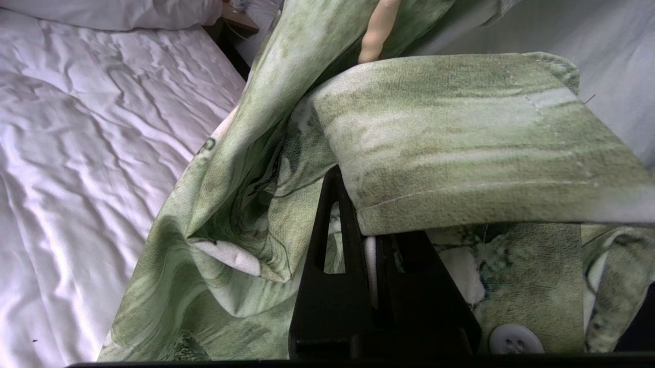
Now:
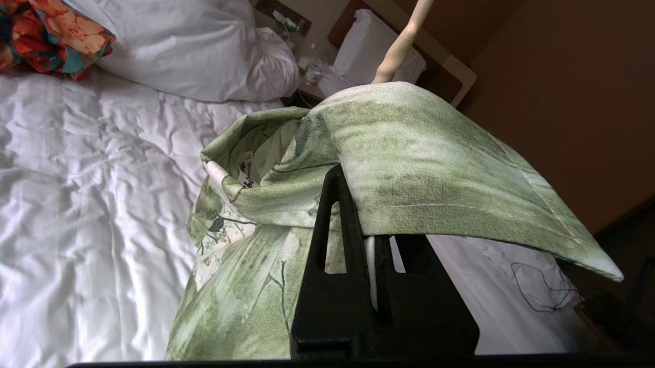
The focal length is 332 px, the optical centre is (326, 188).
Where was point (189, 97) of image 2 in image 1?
[84, 26]
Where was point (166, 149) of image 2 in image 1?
[63, 86]
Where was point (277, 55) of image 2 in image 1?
out of view
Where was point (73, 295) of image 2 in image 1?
out of view
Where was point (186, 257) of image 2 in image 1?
[110, 199]
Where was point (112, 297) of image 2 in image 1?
[20, 251]
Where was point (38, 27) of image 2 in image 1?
out of view
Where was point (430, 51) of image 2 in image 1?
out of view
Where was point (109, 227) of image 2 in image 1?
[2, 178]
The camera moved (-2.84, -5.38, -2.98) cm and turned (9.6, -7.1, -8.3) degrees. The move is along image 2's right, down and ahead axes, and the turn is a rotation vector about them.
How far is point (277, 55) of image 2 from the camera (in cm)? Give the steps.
Same point in image 1: out of view, so can't triangulate
Depth by eye: about 119.8 cm
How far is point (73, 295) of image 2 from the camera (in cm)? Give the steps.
Same point in image 1: out of view, so can't triangulate
Depth by eye: about 39.4 cm
